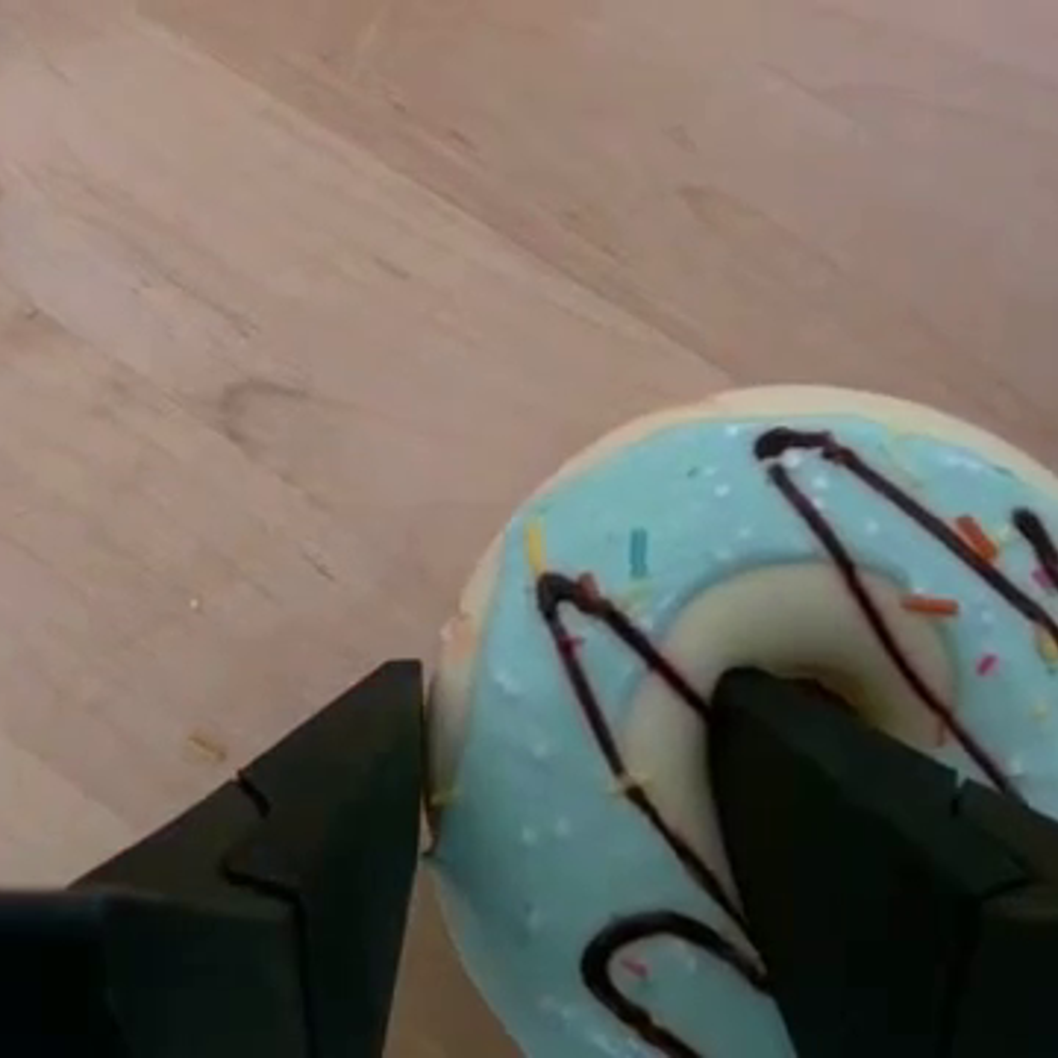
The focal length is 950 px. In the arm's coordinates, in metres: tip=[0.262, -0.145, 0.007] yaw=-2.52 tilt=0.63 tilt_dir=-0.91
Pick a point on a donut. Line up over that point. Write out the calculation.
Donut: at (800, 530)
Going straight down, the gripper lands at: (561, 695)
Offset right in the picture ≈ 0.024 m
Offset up in the picture ≈ 0.014 m
Picture right, in the arm's axes = (cos(yaw), sin(yaw)) = (cos(-2.52), sin(-2.52)) = (-0.813, -0.582)
Picture up, in the arm's axes = (-sin(yaw), cos(yaw)) = (0.582, -0.813)
Move = offset right * picture right + offset up * picture up = 0.024 * (-0.813, -0.582) + 0.014 * (0.582, -0.813) = (-0.011, -0.025) m
Goal = tip + move = (0.262, -0.145) + (-0.011, -0.025) = (0.251, -0.170) m
Distance to move = sqrt((-0.011)^2 + (-0.025)^2) = 0.027 m
Lined up already (within 0.02 m)? 0.027 >= 0.02, so no
